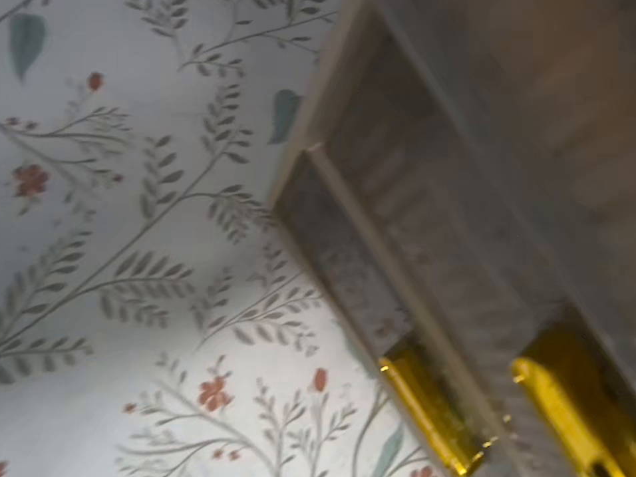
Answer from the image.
Pixel x=307, y=361 is how far from the camera? Roughly is fine. Tell me briefly.
206mm, roughly.
Pixel x=285, y=136 is how far from the camera? Roughly is fine. Tell me briefly.
230mm, roughly.
Pixel x=21, y=249 is how far from the camera? Roughly is fine. Tell me briefly.
188mm, roughly.
Pixel x=152, y=148 is how far from the camera? Roughly is fine. Tell me briefly.
211mm, roughly.
